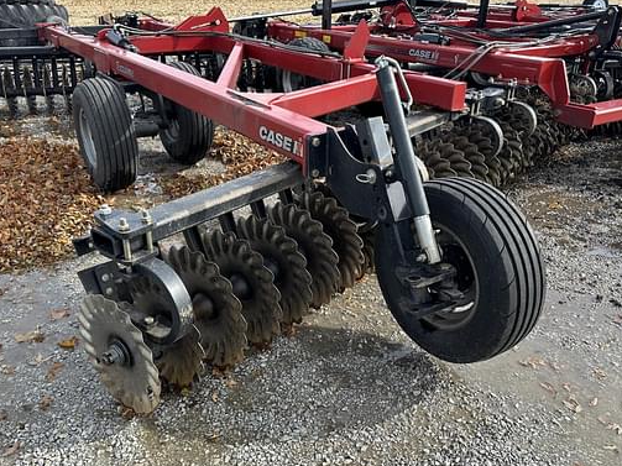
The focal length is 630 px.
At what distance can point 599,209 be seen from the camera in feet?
16.3

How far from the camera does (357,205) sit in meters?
2.55

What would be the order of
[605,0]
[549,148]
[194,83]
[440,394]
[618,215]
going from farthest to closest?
1. [605,0]
2. [549,148]
3. [618,215]
4. [194,83]
5. [440,394]

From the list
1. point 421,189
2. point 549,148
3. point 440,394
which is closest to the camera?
point 421,189

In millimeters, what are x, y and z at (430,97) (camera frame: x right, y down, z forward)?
(729, -828, 3849)

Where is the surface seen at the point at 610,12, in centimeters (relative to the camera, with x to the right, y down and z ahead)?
(270, -198, 576)

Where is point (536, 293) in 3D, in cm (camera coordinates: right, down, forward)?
(85, 23, 239)

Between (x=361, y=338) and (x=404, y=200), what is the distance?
104 cm

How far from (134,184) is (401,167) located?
3240mm

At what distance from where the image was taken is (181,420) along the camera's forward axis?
8.51ft

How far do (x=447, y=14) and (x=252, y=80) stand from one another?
3780 millimetres

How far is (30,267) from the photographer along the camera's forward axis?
3.80 meters

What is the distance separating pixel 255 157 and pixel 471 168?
231 centimetres

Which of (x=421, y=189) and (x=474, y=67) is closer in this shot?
(x=421, y=189)

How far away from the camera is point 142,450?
2.43m

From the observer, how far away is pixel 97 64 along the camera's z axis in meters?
5.08

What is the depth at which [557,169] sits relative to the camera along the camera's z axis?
19.2ft

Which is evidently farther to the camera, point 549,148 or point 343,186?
point 549,148

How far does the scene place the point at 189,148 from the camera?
548cm

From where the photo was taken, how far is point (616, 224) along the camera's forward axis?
15.4 feet

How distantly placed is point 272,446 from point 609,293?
2.31 meters

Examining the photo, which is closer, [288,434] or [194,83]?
[288,434]

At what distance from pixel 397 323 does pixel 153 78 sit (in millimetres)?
2196
